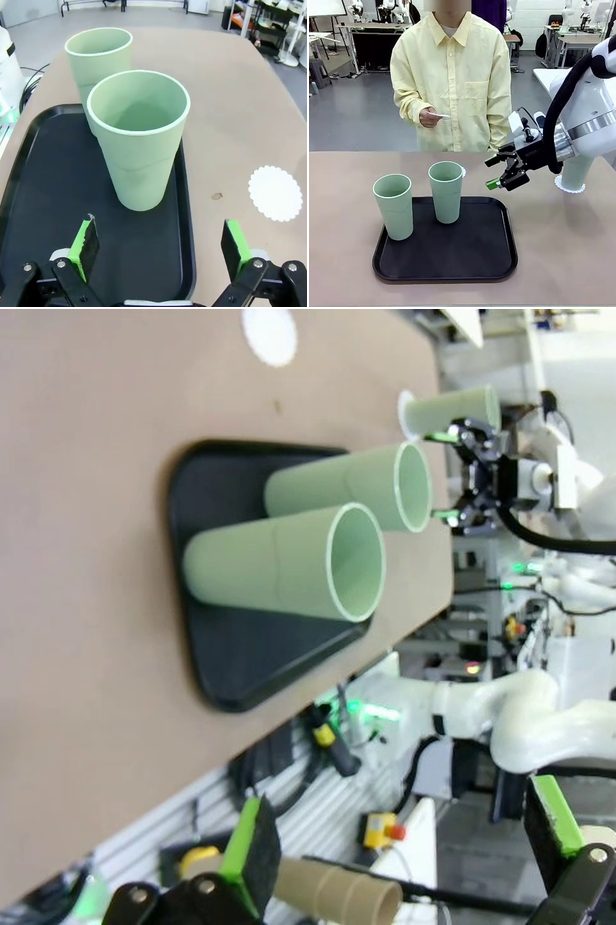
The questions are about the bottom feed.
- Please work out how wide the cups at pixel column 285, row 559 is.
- 7 centimeters.
